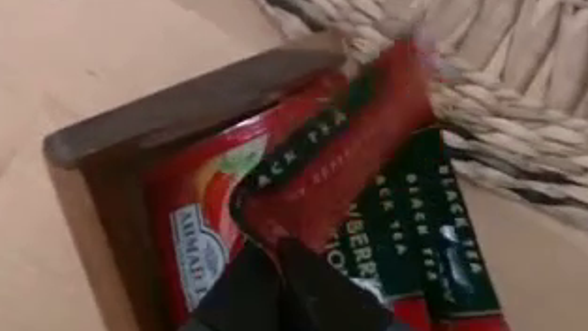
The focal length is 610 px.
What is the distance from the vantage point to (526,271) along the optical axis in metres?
0.20

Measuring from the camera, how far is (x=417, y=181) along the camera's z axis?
135 mm

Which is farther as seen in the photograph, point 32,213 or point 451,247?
point 32,213

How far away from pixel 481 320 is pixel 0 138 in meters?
0.15

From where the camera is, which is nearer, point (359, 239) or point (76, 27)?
point (359, 239)

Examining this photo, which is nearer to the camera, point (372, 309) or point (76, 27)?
point (372, 309)

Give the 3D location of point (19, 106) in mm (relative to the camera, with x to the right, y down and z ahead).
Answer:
(-89, -19, 190)

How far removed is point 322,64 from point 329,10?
0.222 feet

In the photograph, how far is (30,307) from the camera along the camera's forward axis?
0.19m

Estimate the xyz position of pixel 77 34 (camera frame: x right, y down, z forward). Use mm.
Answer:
(-70, -42, 192)

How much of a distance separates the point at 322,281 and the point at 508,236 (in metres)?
0.13

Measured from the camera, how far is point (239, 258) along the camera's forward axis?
92mm

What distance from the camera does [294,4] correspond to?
194 millimetres

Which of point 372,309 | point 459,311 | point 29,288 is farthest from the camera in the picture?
point 29,288

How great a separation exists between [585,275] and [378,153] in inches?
4.32

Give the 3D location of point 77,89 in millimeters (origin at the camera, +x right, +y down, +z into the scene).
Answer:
(-70, -25, 192)

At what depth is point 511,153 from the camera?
0.642 feet

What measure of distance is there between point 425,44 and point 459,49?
0.01m

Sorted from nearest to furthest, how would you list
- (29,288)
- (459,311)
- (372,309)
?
(372,309)
(459,311)
(29,288)

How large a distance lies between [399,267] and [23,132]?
128 millimetres

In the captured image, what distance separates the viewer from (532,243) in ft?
0.66

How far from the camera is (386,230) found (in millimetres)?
132

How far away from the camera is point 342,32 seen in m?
0.19
